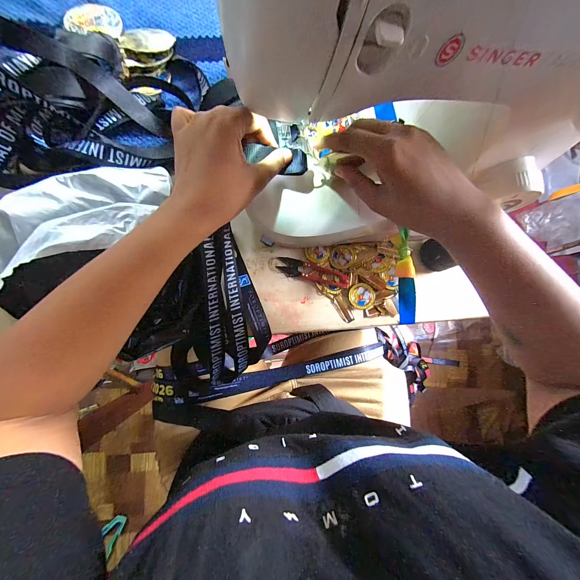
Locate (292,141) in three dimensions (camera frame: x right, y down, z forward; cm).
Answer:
(0.3, -17.3, 28.7)

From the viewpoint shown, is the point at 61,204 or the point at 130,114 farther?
the point at 130,114

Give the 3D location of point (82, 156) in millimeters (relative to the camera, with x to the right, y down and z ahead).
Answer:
(-231, -149, 274)

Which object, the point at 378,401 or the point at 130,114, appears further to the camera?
the point at 378,401

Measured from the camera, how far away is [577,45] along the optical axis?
0.168 metres

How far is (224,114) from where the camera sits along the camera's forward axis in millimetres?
195

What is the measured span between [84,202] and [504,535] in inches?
16.65

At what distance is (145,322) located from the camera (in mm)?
286

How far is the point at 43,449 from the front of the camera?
0.581 feet

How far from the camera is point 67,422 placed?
0.203 meters

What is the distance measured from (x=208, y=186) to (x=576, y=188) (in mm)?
1202

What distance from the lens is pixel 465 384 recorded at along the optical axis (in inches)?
40.19

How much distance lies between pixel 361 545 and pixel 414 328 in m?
1.024

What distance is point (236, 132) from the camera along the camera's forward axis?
0.669ft

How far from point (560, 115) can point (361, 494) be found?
0.334 metres

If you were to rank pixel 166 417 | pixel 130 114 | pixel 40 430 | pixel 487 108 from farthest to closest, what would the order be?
pixel 166 417 → pixel 130 114 → pixel 487 108 → pixel 40 430

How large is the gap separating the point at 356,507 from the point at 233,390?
29.1 cm

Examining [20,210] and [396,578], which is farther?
[20,210]

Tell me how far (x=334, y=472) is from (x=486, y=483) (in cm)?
10.3

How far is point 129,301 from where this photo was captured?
212 millimetres

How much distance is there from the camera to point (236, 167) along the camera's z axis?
209mm

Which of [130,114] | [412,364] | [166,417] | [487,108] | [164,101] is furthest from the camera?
[412,364]

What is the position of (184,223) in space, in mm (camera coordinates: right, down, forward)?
(-90, -57, 210)
